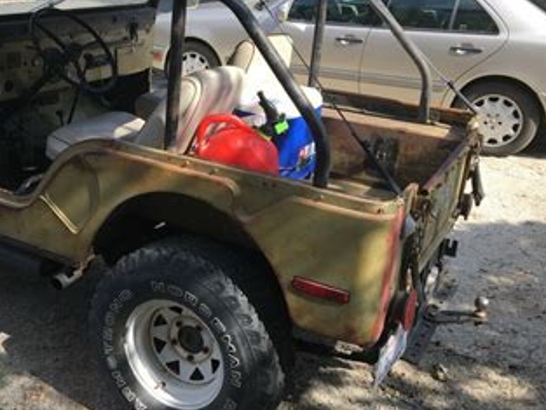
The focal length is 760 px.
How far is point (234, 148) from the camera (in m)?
3.002
